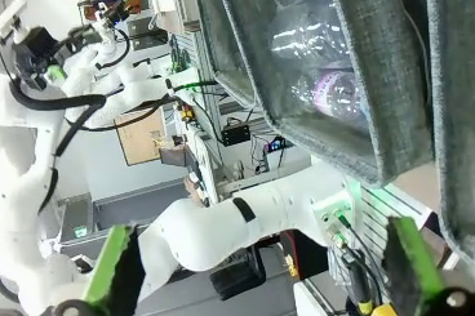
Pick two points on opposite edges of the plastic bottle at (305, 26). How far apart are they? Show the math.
Real size: about 8.4 cm
Edge pixels: (300, 1), (313, 66)
Size in pixels = sqrt((313 - 300)^2 + (66 - 1)^2) = 66 px
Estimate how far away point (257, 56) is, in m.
0.63
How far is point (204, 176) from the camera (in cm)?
236.5
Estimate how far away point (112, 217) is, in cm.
545.7
